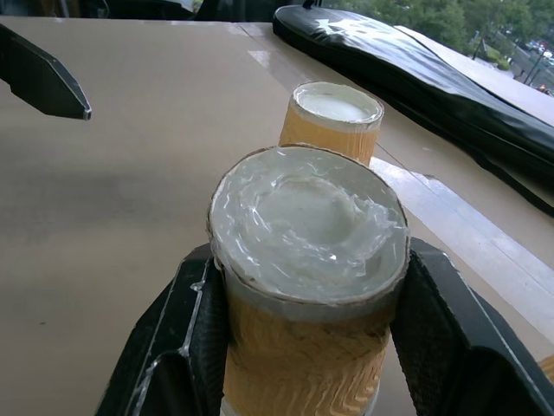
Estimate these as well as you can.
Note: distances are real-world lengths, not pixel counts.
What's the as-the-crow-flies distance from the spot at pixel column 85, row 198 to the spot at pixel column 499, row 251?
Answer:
Straight line: 28.3 centimeters.
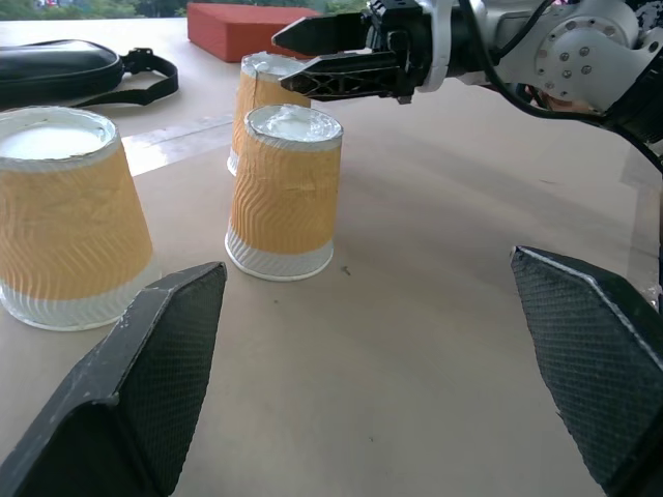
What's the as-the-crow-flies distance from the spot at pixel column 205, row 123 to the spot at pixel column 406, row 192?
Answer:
Straight line: 20.8 centimeters.
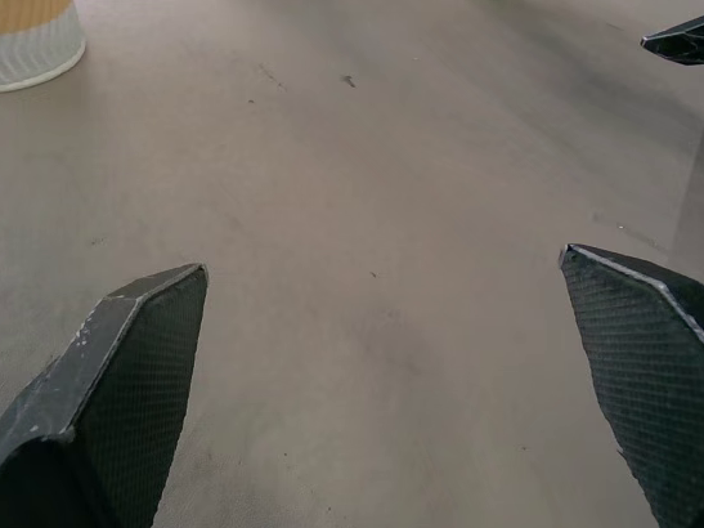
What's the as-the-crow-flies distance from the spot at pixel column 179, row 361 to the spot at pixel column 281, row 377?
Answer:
Straight line: 4.5 centimeters.
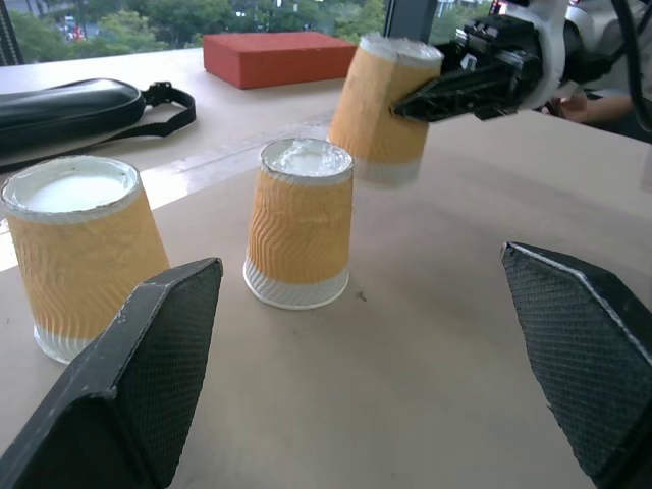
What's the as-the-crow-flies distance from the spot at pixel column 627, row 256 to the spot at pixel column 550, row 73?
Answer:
Straight line: 18.0 centimeters.
